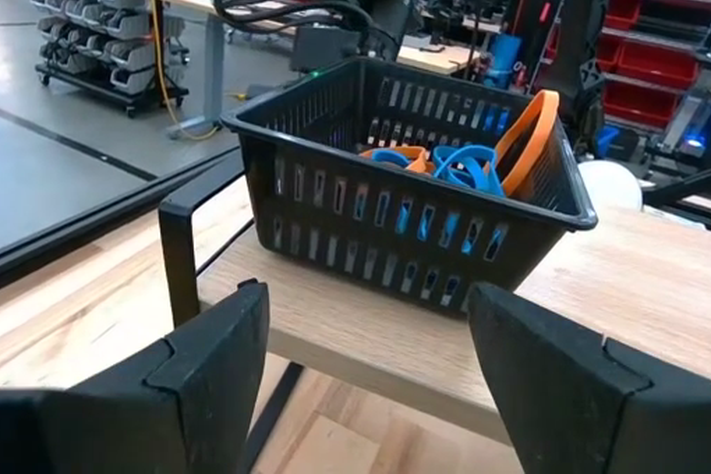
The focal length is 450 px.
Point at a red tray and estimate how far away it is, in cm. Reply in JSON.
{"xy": [657, 64], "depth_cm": 354.2}
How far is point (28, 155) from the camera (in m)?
2.22
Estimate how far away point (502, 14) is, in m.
4.04
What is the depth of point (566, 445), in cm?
7.1
